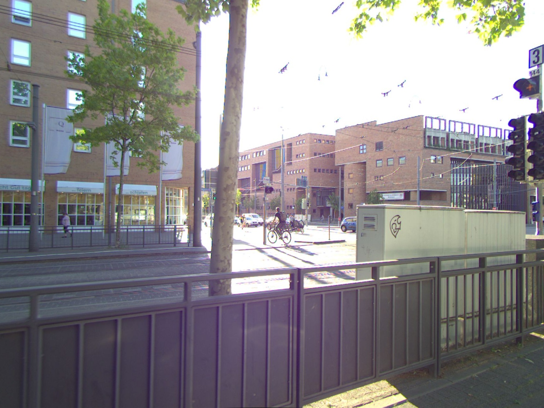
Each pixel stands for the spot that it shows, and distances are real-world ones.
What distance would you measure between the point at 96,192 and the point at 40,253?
16054 mm

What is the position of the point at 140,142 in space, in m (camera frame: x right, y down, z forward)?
(-5.00, -2.23, 12.61)

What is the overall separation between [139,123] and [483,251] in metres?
15.3

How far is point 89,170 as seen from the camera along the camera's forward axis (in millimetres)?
25171

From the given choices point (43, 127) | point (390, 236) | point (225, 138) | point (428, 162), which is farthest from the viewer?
point (428, 162)

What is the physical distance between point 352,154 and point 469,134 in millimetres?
23768

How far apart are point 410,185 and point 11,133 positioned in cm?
6196

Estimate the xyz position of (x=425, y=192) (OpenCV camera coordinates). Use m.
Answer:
(31.67, -2.31, 69.75)

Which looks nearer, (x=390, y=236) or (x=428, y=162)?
(x=390, y=236)

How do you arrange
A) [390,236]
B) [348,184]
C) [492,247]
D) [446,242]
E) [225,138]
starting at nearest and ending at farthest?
[225,138], [390,236], [446,242], [492,247], [348,184]

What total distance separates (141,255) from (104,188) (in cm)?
1665

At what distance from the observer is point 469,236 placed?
11.7ft

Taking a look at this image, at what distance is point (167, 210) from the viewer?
28.9m

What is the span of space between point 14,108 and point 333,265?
24986 millimetres

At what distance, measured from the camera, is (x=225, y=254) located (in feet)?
40.2

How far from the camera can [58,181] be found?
2396 centimetres

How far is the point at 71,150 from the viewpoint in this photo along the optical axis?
24.6 meters

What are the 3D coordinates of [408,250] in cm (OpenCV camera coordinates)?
(127, 41, 314)

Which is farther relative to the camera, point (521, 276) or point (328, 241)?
point (328, 241)

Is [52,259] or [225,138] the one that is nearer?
[225,138]

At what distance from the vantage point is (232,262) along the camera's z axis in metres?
10.3

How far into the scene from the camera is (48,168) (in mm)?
20049

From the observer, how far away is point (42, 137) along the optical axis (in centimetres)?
1999
